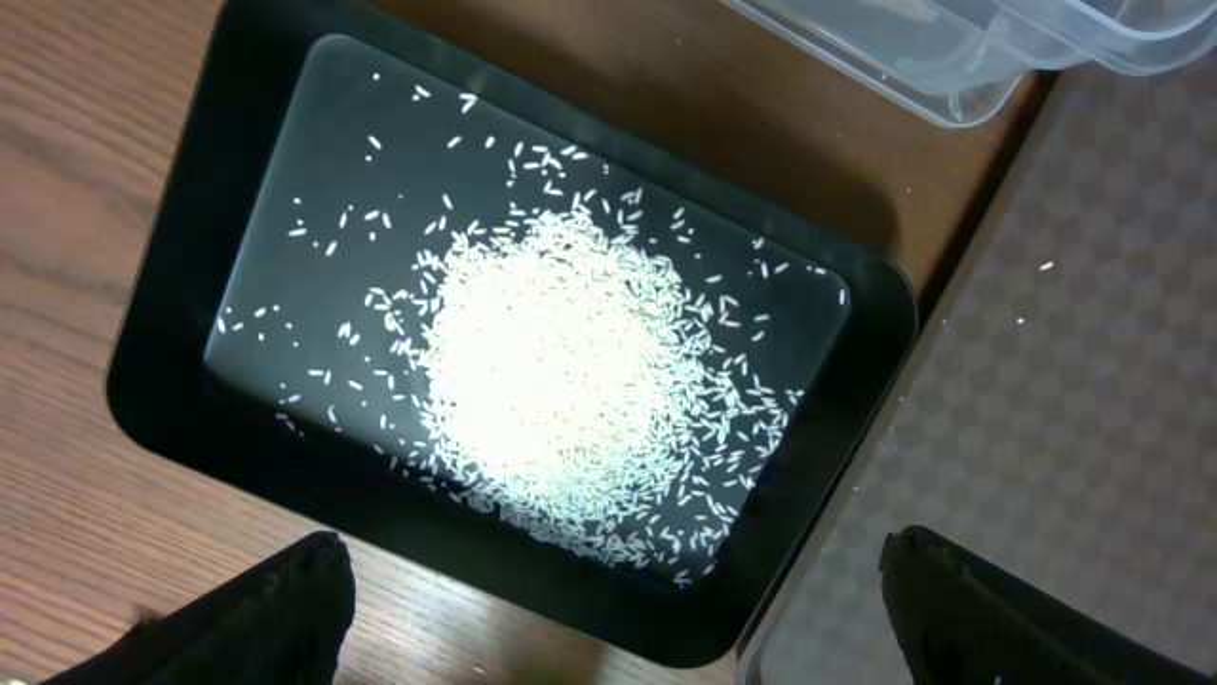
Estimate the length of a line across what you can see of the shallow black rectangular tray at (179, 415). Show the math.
True size ≈ 27.6 cm
Opposite edges: (166, 188), (838, 472)
Apparent size = √((838 − 166)² + (472 − 188)²) = 730 px
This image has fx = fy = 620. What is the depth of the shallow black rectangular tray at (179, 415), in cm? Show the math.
Depth = focal length × true size / apparent size = 620 × 27.6 / 730 = 23.4 cm
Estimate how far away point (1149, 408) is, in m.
0.272
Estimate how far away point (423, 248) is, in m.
0.259
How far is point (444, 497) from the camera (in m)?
0.283
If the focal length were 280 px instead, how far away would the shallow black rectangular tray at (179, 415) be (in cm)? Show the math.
Depth = focal length × true size / apparent size = 280 × 27.6 / 730 = 10.6 cm
